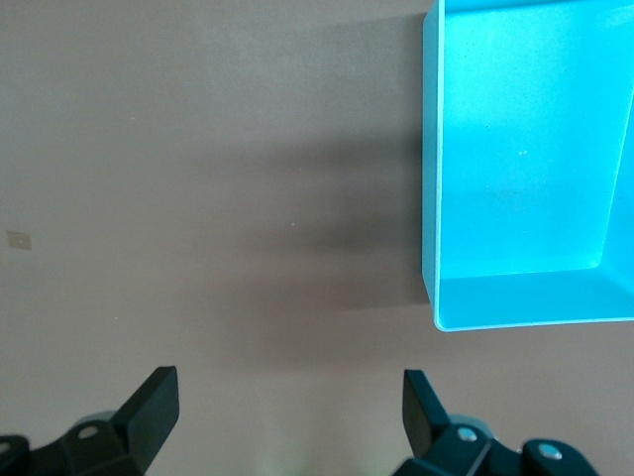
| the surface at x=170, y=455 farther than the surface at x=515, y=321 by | 220 mm. |
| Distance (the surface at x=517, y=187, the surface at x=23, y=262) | 627 mm. |
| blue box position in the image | x=524, y=160 |
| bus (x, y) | Bus not found. |
